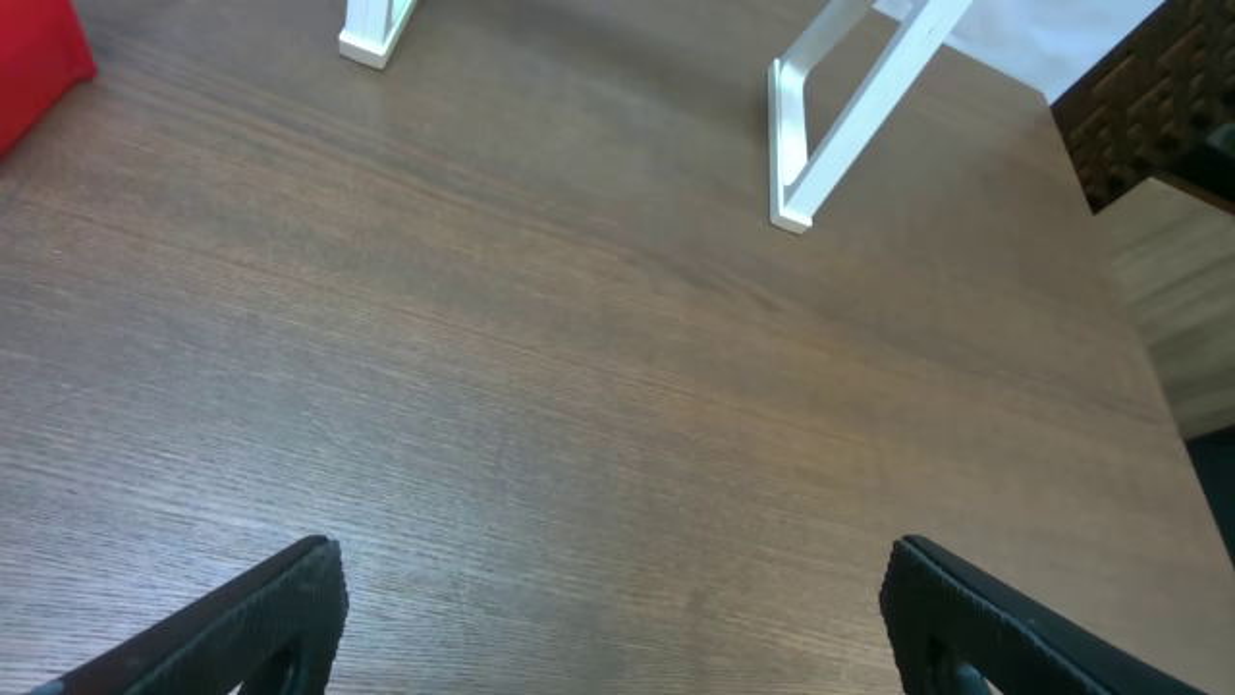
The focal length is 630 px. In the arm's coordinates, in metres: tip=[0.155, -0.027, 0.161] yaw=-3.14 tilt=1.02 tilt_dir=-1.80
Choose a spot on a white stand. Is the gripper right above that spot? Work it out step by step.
White stand: at (807, 172)
Where the gripper would land: (451, 624)
Error right in the picture ≈ 0.180 m
Error up in the picture ≈ 0.276 m
Picture right, in the arm's axes = (cos(yaw), sin(yaw)) = (cos(-3.14), sin(-3.14)) = (-1.000, -0.002)
Picture up, in the arm's axes = (-sin(yaw), cos(yaw)) = (0.002, -1.000)
Move = error right · picture right + error up · picture up = 0.180 · (-1.000, -0.002) + 0.276 · (0.002, -1.000) = (-0.179, -0.276) m
Goal = tip + move = (0.155, -0.027) + (-0.179, -0.276) = (-0.024, -0.303) m
Distance to move = √((-0.179)² + (-0.276)²) = 0.329 m
Lined up (within 0.02 m)? 0.329 ≥ 0.02, so no
